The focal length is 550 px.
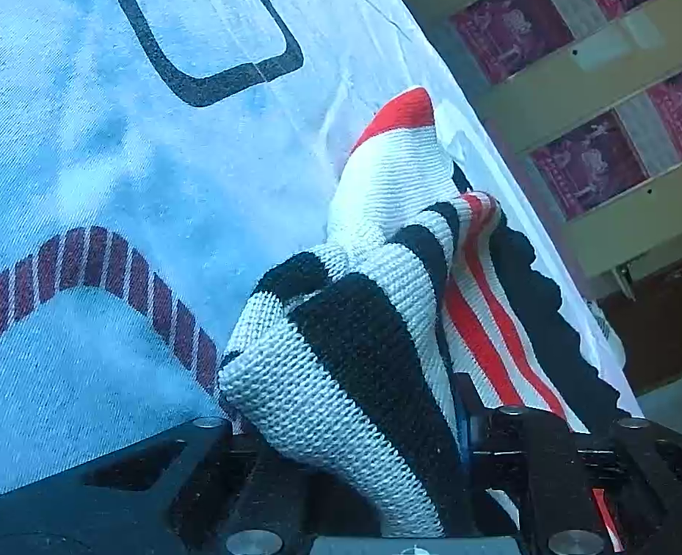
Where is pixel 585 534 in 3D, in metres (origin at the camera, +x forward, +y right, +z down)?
(0.061, 0.030, 0.033)

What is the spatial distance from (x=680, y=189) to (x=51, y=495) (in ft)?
9.334

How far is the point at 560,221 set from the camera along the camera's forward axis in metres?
2.609

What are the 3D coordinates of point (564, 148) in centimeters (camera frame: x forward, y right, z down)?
(244.8, 105.7, -61.5)

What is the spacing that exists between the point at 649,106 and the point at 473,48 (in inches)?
34.76

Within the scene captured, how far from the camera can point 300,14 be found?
0.230 m

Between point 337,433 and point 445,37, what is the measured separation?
8.646ft

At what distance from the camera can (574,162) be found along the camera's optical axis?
2458mm

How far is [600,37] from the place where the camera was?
84.74 inches

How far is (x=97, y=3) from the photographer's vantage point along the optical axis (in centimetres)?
12.3

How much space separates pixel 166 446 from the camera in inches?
3.45

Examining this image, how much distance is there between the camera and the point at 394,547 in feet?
0.211

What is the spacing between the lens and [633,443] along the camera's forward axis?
0.082 meters

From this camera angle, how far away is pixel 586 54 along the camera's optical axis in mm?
2216

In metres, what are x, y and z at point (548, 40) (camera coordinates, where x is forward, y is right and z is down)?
(2.246, 0.929, -1.091)

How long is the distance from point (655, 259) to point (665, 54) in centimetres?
132.0
